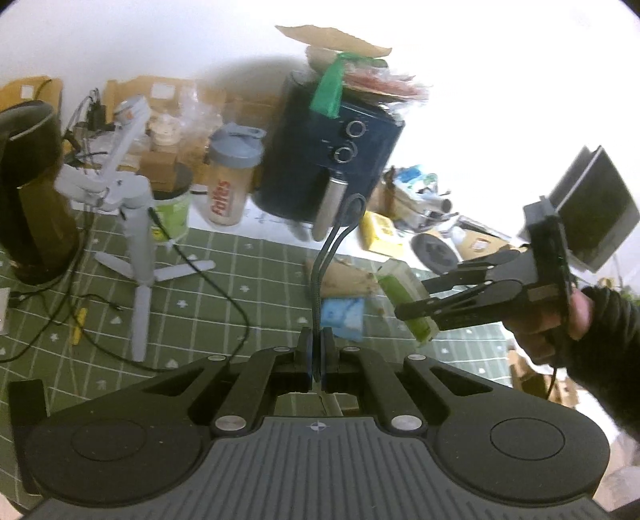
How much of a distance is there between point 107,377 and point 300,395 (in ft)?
0.885

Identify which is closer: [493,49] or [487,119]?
[493,49]

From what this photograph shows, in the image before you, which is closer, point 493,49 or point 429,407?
point 429,407

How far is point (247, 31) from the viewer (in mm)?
599

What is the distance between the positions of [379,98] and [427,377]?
470mm

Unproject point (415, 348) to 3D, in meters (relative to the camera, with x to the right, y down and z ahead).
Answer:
(0.181, 0.150, 0.518)

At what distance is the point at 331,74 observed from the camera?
378mm

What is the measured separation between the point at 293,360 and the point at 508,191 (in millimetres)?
1277

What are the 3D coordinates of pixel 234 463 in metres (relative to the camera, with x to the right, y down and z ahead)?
(-0.016, 0.038, 0.047)

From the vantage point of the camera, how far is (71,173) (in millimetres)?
178

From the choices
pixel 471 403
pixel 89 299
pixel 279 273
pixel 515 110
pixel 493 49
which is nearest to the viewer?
pixel 471 403

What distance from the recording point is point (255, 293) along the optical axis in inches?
18.94

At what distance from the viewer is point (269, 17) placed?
57.7 cm

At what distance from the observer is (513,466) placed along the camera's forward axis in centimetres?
3.9

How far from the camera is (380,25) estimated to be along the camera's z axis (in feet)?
1.984

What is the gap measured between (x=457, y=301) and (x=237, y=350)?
299 millimetres

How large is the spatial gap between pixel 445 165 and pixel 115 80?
1.126 metres

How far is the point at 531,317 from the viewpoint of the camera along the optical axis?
225 millimetres

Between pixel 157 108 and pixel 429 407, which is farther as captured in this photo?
pixel 157 108

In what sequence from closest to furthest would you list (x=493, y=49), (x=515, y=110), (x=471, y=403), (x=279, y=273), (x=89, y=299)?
1. (x=471, y=403)
2. (x=89, y=299)
3. (x=279, y=273)
4. (x=493, y=49)
5. (x=515, y=110)

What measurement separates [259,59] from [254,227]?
0.502m

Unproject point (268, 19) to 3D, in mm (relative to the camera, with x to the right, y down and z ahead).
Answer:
(-130, -661, 580)

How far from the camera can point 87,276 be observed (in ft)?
1.233
